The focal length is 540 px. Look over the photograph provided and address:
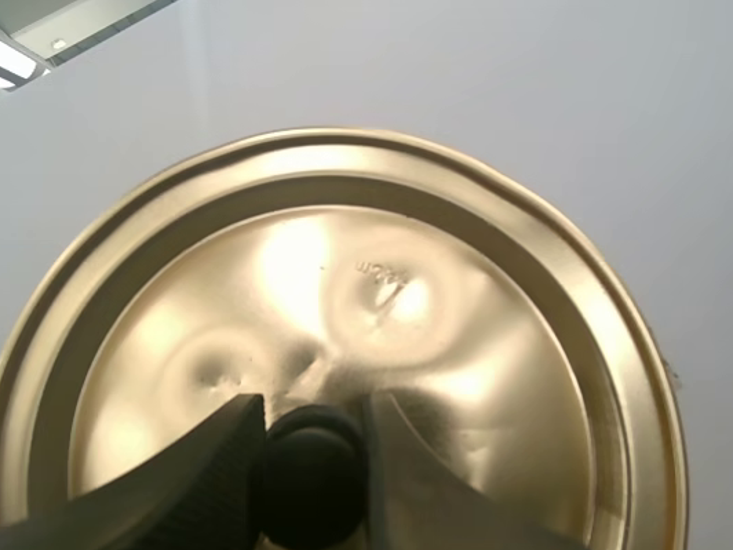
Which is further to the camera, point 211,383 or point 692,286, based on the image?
point 692,286

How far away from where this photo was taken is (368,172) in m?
0.141

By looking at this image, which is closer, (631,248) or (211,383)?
(211,383)

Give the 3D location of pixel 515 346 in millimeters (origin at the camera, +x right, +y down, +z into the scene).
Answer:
(39, 19, 141)

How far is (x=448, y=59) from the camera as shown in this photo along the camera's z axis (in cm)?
36.2

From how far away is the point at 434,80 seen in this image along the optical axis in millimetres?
359

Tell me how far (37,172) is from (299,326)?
0.991 ft

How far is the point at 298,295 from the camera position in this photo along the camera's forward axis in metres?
0.145

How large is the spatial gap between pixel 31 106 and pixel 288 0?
19.2cm

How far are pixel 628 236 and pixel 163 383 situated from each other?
320 millimetres

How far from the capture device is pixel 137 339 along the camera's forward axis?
14.6 centimetres

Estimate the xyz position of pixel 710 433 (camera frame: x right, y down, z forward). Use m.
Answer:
(0.255, 0.118, 0.389)

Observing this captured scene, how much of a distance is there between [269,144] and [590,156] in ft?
0.898

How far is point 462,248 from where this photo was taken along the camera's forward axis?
145mm

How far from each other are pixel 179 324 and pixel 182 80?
0.275m

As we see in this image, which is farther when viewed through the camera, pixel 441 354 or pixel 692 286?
pixel 692 286

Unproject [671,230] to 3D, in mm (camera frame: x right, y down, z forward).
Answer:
(208, -30, 361)

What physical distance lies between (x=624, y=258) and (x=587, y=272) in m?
0.254

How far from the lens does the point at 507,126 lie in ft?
1.150

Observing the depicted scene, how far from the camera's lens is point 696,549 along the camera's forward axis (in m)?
0.405

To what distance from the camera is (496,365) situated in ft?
0.459
